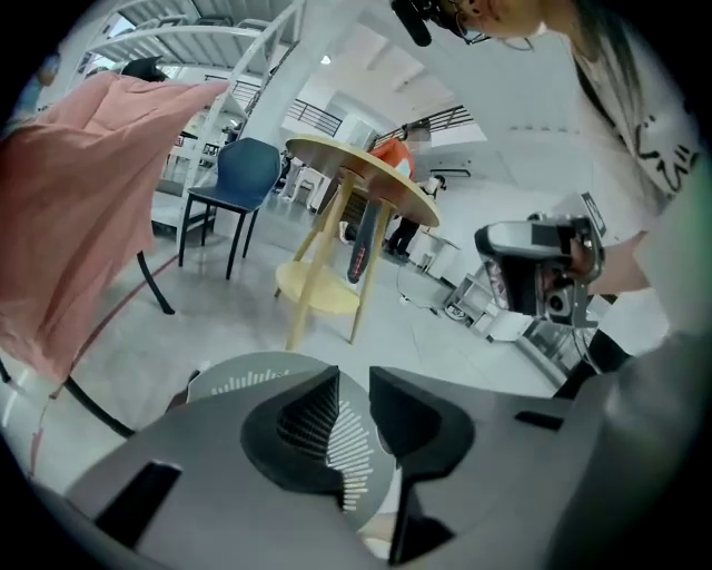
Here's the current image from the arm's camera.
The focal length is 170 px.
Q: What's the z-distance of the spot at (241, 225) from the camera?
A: Close to 74.9 cm.
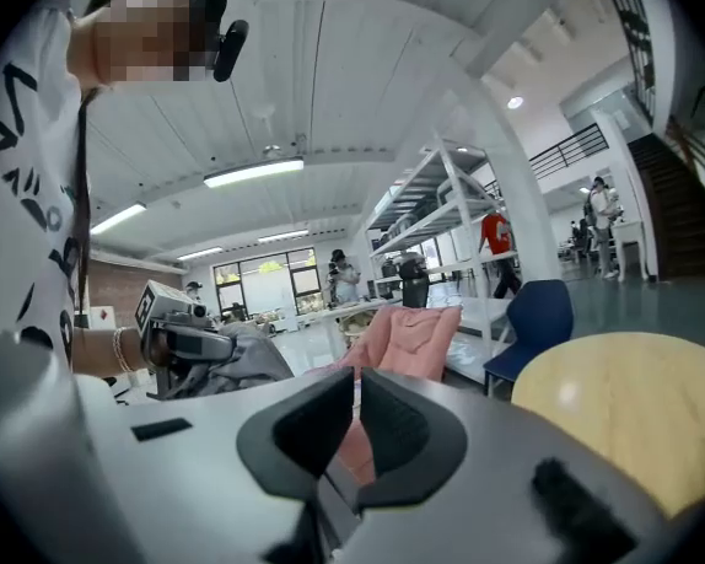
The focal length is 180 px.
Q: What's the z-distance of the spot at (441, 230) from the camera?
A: Close to 189.7 cm.
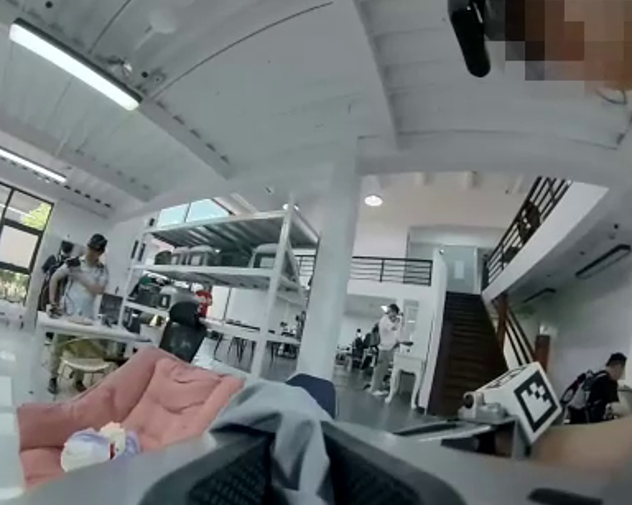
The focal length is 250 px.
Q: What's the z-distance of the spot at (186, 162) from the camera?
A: Close to 291.9 cm.
